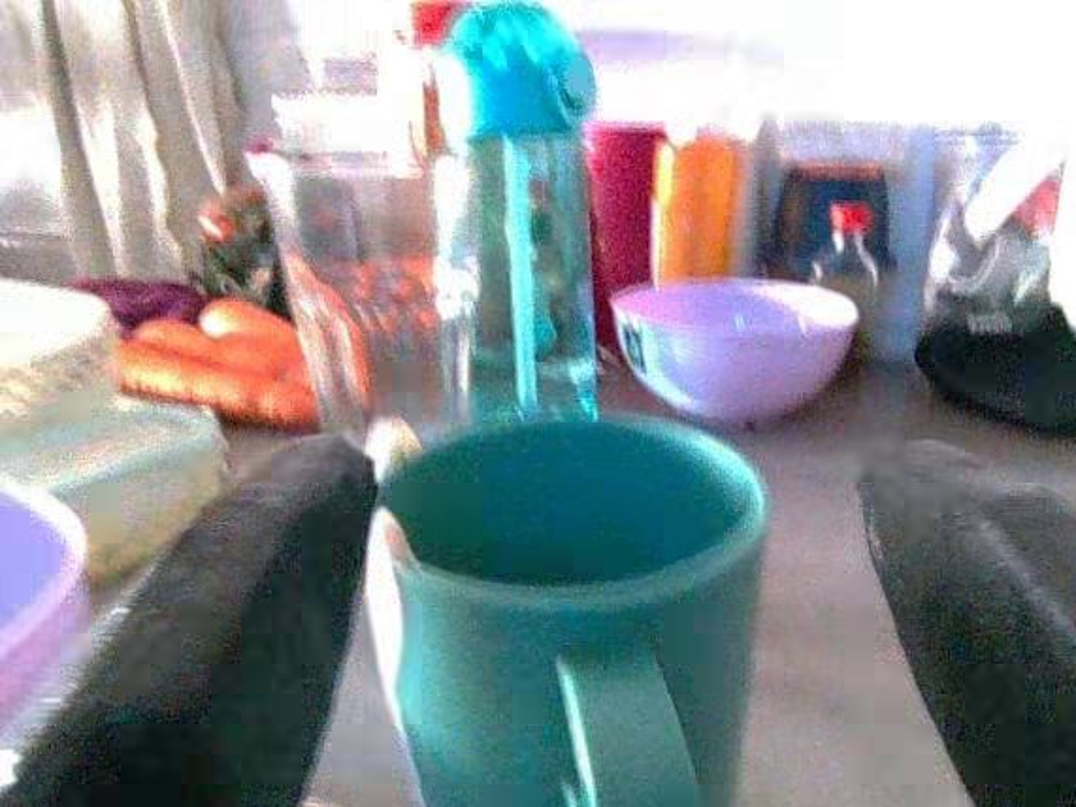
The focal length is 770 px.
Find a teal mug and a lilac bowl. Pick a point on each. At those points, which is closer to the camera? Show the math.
Teal mug: pixel (562, 708), depth ≈ 12.7 cm
Lilac bowl: pixel (735, 349), depth ≈ 39.1 cm
Comparison: 12.7 < 39.1
Closer to the camera: teal mug
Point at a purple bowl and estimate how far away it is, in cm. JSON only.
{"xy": [44, 551], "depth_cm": 19.3}
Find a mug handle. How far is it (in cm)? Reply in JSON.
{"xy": [634, 802], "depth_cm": 10.9}
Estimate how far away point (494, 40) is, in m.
0.339
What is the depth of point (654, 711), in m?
0.117
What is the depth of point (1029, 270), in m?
0.451
